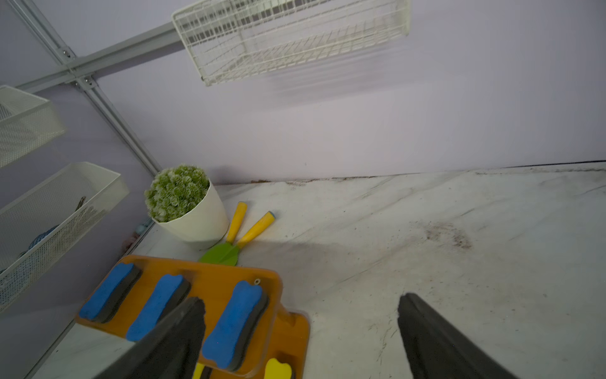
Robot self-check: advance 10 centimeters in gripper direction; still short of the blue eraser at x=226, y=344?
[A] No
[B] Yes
A
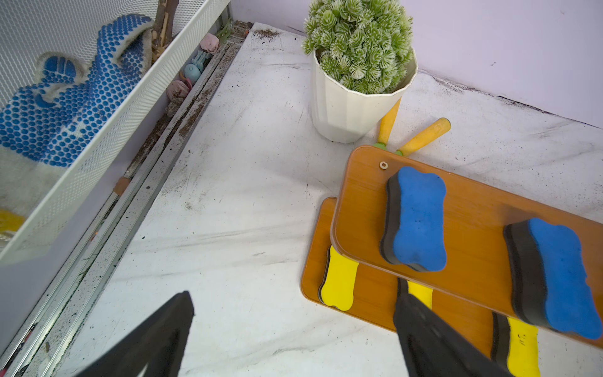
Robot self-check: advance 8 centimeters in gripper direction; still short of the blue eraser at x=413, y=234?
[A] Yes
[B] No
B
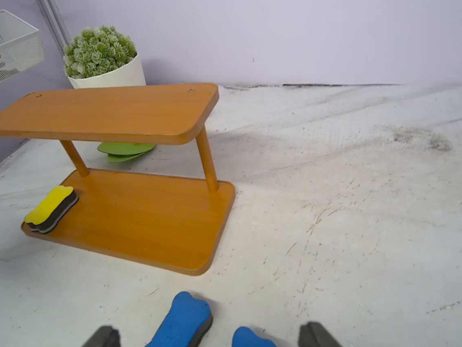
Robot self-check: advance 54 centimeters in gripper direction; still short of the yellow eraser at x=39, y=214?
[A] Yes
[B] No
B
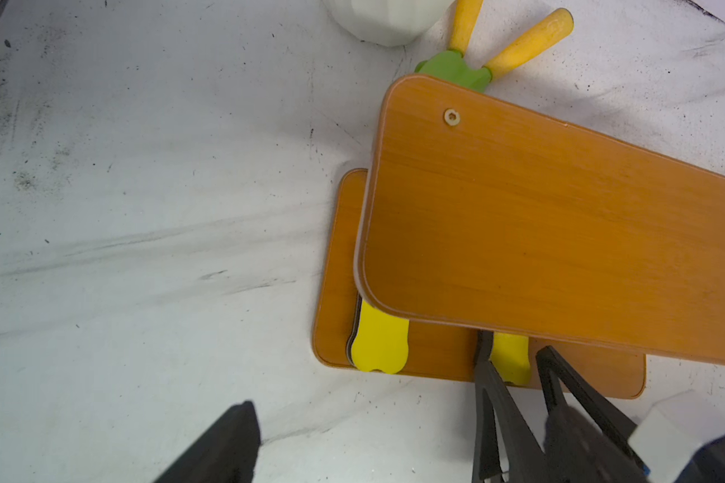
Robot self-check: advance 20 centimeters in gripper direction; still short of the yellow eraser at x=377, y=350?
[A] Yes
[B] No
B
